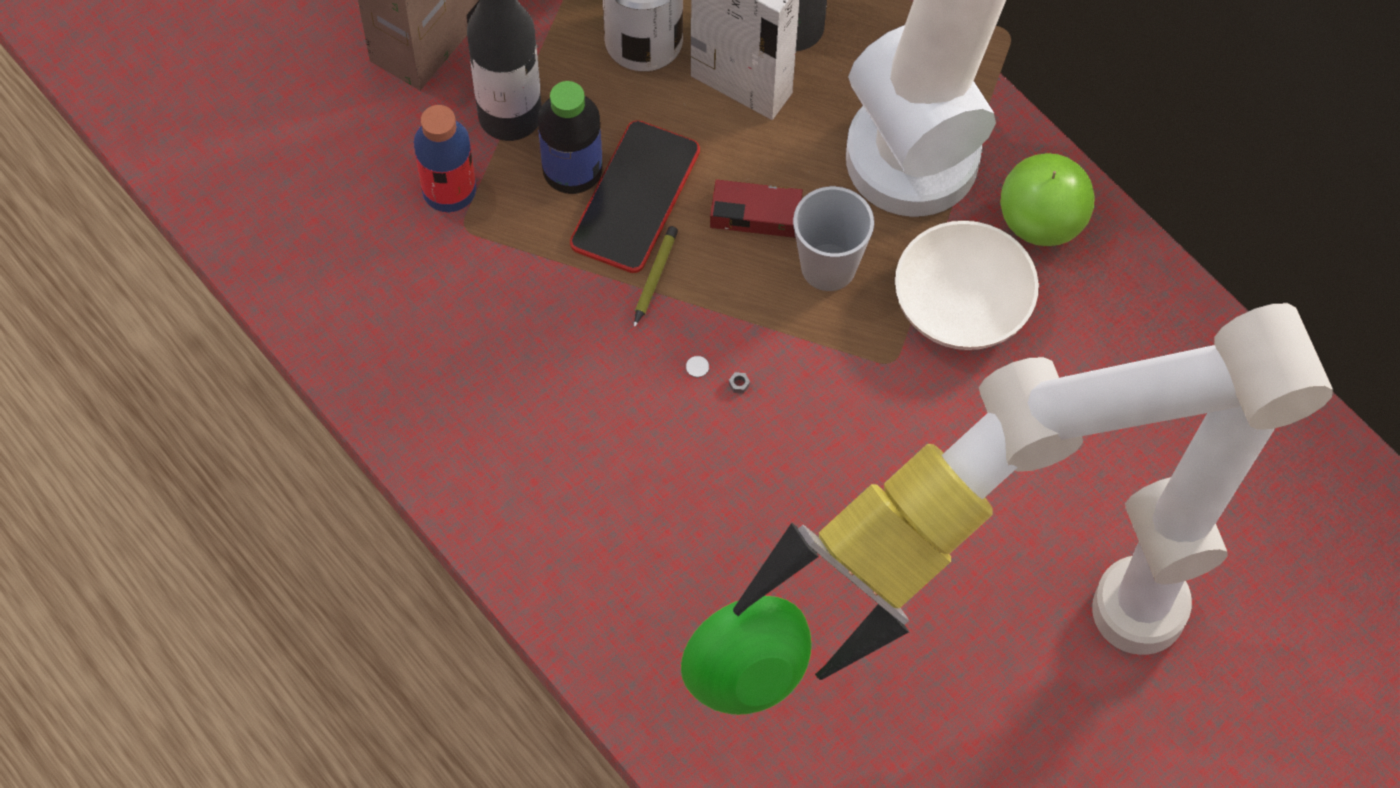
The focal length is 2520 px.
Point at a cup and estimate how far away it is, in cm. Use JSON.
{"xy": [832, 236], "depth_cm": 228.2}
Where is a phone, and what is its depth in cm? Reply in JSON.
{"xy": [635, 196], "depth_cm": 230.7}
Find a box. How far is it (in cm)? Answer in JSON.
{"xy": [754, 208], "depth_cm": 228.5}
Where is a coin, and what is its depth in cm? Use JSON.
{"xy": [697, 366], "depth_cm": 223.9}
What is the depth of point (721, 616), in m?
1.926
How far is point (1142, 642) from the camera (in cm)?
209.8
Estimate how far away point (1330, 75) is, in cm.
250.6
